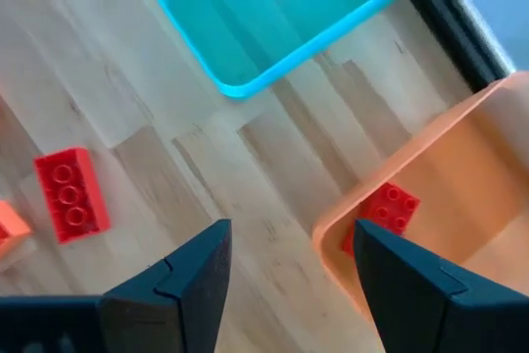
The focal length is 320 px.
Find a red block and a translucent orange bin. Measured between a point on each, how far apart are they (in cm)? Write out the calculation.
Red block: at (65, 168), depth ≈ 23.0 cm
Translucent orange bin: at (485, 165), depth ≈ 26.8 cm
Offset across the image ≈ 33.3 cm
Depth offset = 26.8 - 23.0 = 3.8 cm
Distance = sqrt(offset across the image^2 + depth offset^2) = sqrt(33.3^2 + 3.8^2) = 33.5 cm
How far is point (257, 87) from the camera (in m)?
0.208
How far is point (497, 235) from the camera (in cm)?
26.8
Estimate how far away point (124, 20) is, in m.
0.254
